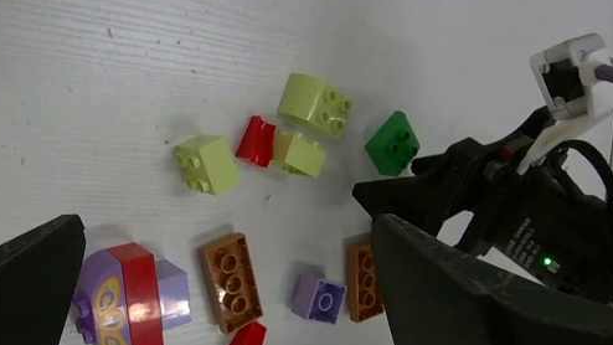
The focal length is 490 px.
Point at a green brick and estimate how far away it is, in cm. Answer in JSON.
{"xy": [392, 147], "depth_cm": 39.4}
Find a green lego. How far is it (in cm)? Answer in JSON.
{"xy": [312, 103], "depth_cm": 34.2}
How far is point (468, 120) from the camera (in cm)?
46.9
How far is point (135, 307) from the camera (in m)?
0.273
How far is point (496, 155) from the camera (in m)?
0.287
